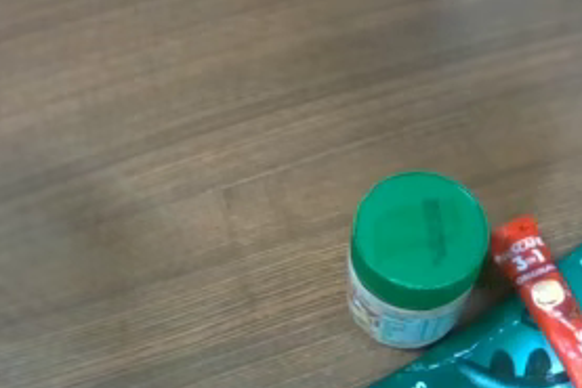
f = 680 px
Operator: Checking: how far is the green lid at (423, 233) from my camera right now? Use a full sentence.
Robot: In this image, the depth of the green lid at (423, 233) is roughly 326mm.
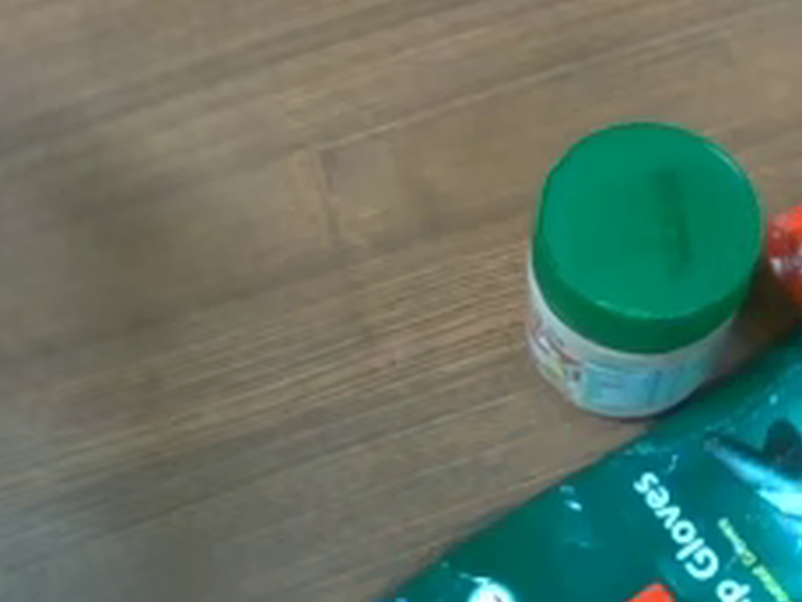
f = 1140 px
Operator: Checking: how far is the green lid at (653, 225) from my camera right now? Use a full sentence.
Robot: In this image, the depth of the green lid at (653, 225) is roughly 327mm.
